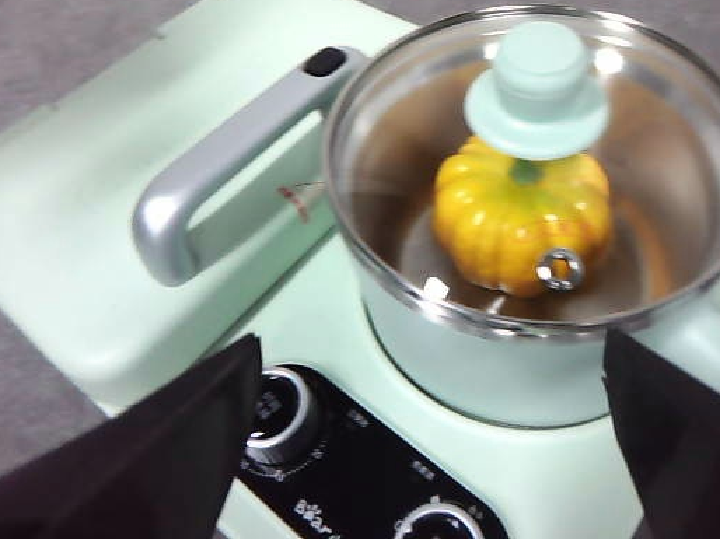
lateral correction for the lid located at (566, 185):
Right 0.058 meters.
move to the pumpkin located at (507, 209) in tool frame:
Right 0.032 meters, down 0.027 meters and forward 0.141 meters.
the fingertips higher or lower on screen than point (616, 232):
Lower.
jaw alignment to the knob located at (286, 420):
Left 0.056 meters and down 0.095 meters.
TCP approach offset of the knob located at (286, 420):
0.093 meters.
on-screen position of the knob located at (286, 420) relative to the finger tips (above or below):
Below.
